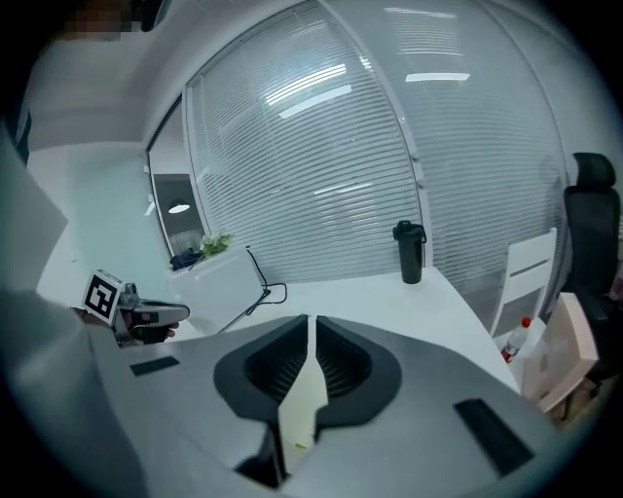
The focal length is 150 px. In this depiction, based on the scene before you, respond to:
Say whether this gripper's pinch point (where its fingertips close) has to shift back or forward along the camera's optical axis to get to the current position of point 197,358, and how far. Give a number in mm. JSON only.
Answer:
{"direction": "back", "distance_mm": 66}

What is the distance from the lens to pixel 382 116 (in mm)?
405

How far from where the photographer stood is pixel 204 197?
77.2cm

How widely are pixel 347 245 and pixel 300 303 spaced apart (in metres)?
0.295

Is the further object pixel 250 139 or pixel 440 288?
pixel 250 139

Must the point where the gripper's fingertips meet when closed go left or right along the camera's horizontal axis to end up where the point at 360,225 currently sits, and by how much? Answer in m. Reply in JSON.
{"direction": "right", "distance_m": 0.194}

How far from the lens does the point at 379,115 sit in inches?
15.98

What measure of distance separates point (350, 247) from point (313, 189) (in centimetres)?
27.9

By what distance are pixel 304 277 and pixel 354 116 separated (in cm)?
72.0

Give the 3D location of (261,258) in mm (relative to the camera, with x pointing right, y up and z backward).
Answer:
(-269, -69, -753)

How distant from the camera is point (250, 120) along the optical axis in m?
0.560

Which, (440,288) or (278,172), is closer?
(440,288)

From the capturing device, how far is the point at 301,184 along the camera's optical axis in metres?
0.581

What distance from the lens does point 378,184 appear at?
48.9 centimetres

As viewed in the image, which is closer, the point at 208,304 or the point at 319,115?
the point at 208,304

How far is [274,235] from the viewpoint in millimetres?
688

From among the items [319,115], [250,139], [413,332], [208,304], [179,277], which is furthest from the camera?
[250,139]

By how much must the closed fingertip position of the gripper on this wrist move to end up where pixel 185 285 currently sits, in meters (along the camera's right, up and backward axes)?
(-0.386, -0.072, -0.258)

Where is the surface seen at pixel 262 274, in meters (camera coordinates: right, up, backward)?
(-0.274, -0.163, -0.776)

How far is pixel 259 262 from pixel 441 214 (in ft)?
2.803

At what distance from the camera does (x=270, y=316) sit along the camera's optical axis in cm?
49.8

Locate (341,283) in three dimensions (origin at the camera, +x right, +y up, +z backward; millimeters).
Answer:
(121, -161, -600)

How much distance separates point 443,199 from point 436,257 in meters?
0.221

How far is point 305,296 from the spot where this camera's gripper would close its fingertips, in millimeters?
497

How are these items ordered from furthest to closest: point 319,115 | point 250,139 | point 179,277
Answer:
point 250,139
point 319,115
point 179,277

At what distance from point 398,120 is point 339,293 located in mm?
683

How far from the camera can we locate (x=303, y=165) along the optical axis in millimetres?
555
